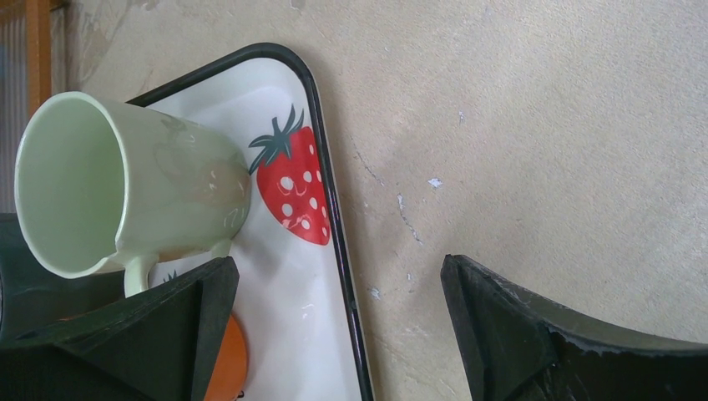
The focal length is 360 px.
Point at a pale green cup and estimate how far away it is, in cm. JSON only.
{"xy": [134, 180], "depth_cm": 15.2}
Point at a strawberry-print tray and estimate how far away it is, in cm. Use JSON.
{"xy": [246, 95], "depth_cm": 23.3}
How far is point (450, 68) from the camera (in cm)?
19.0
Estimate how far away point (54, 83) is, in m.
0.297
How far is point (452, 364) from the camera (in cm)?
18.8
